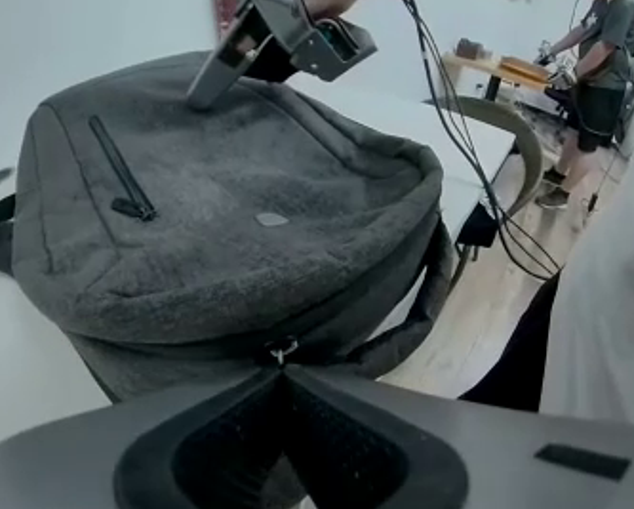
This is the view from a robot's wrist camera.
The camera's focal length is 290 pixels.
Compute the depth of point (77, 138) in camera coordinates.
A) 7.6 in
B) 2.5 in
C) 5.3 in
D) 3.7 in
A) 7.6 in
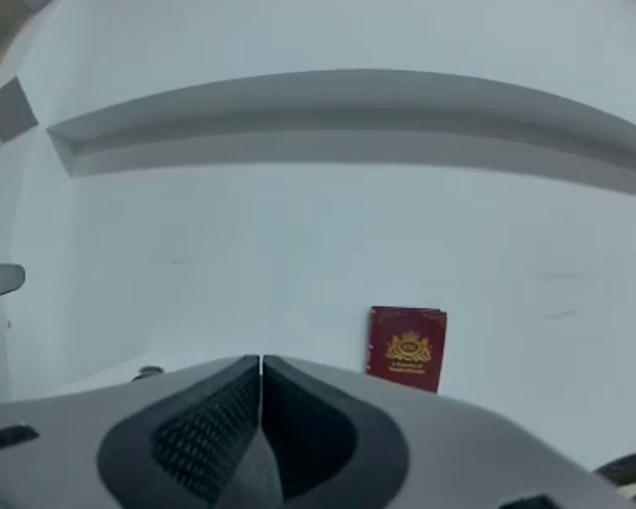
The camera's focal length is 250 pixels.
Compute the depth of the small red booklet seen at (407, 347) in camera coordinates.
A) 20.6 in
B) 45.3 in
A) 20.6 in
